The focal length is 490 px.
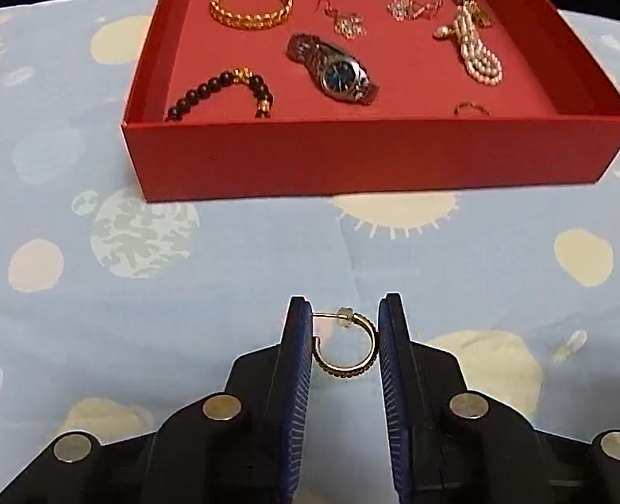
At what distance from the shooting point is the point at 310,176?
214mm

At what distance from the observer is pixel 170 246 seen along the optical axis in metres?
0.210

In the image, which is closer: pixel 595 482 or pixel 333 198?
pixel 595 482

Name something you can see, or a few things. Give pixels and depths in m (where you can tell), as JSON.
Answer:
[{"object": "light blue spotted cloth", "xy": [29, 292], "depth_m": 0.193}, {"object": "gold hoop earring", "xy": [342, 344]}, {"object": "red tray", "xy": [377, 160], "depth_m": 0.208}, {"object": "dark bead bracelet", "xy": [224, 94]}, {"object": "gold bangle", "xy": [252, 4]}, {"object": "watch", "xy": [335, 70], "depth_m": 0.258}]

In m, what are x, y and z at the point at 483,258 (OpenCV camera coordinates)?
(0.078, 0.004, 0.212)

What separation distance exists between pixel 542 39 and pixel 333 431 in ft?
0.870

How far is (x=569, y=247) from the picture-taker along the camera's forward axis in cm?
21.7

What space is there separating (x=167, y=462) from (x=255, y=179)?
155 millimetres

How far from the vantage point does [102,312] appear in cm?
19.1

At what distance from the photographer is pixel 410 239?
0.711 ft

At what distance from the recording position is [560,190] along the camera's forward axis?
236 millimetres

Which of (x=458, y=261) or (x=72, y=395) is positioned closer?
(x=72, y=395)

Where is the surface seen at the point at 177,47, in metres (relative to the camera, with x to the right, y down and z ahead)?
(-0.085, -0.125, 0.280)

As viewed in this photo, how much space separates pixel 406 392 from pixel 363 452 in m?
0.090

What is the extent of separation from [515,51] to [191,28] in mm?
224

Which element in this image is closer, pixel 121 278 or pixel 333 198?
pixel 121 278

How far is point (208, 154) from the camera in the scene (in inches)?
7.71

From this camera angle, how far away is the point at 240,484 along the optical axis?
0.073 meters
